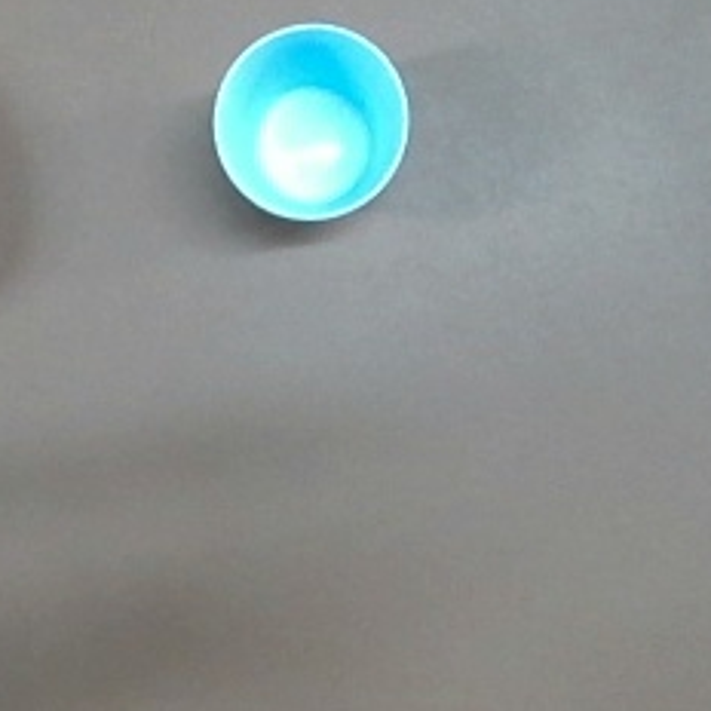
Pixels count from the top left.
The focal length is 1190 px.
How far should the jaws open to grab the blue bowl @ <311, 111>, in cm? I'd say 8.2 cm.
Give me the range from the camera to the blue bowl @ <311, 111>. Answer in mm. 536 mm.
